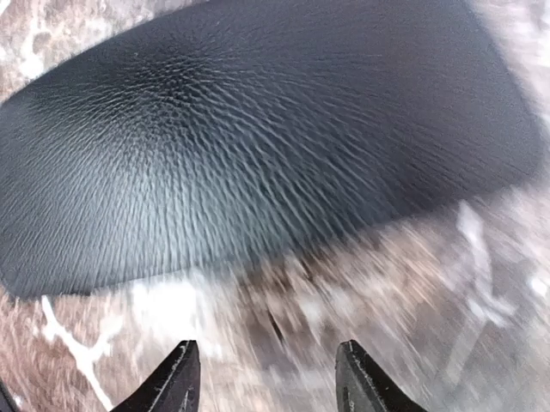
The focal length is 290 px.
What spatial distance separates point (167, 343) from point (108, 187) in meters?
0.080

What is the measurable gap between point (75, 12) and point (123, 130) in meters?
0.091

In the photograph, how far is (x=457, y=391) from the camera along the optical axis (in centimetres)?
12.2

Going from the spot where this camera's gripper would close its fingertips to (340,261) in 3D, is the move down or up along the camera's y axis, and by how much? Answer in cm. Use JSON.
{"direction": "up", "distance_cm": 2.9}

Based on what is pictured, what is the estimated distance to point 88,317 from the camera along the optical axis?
12.9cm

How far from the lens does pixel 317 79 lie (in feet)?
0.385

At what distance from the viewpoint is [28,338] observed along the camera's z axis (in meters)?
0.133

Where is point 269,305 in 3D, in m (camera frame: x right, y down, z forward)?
(0.001, 0.043, 0.124)

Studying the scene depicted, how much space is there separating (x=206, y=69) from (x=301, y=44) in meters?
0.043

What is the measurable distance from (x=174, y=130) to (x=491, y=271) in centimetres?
16.8

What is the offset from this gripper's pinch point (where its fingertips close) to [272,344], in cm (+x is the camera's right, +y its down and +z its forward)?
(0.2, 1.1, 3.1)

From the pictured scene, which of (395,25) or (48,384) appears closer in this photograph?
(395,25)

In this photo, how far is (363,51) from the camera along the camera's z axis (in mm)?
115

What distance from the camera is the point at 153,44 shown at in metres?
0.119

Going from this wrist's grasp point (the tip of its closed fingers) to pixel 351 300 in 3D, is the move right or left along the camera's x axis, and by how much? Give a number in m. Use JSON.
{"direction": "right", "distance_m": 0.037}

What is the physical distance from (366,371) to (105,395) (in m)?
0.154

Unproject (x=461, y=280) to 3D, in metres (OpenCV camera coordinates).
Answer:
(0.094, 0.036, 0.119)

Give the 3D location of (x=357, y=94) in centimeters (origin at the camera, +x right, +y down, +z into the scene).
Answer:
(3.9, -4.8, 11.6)

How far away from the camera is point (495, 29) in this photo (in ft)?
0.359

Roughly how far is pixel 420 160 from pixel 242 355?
0.395ft

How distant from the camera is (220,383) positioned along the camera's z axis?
127 millimetres

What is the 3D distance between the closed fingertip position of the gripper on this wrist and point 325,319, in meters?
0.039

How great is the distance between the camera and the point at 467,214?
117mm
